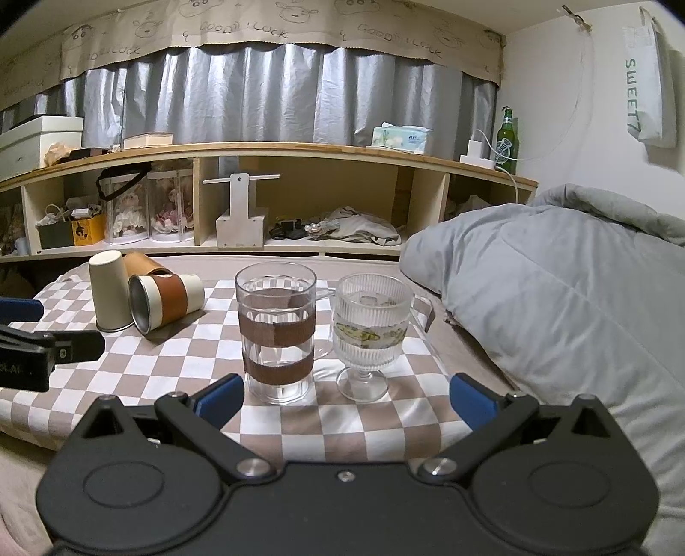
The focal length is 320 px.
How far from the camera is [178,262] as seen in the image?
740 millimetres

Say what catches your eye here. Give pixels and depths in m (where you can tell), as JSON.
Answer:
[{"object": "grey duvet", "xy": [557, 291], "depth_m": 0.426}, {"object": "ribbed stemmed glass mug", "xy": [370, 333]}]

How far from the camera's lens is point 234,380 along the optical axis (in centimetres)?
12.1

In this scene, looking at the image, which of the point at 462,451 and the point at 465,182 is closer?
the point at 462,451

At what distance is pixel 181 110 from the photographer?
2.865ft

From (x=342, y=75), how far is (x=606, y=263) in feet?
3.311

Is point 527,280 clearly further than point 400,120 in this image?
No

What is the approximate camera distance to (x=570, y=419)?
0.067 meters

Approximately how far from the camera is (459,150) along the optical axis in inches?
43.87

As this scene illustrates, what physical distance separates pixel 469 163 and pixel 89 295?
1.071 meters

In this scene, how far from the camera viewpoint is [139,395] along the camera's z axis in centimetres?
28.9

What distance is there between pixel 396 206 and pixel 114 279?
0.964 m

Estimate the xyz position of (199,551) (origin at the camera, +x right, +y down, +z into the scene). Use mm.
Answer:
(-22, 38, 32)

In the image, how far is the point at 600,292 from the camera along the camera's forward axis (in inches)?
14.76

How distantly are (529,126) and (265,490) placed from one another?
4.075 feet

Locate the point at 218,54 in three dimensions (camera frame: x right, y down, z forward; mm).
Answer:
(-467, -868, 819)

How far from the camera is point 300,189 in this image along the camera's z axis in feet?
3.389

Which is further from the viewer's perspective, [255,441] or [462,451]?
[255,441]
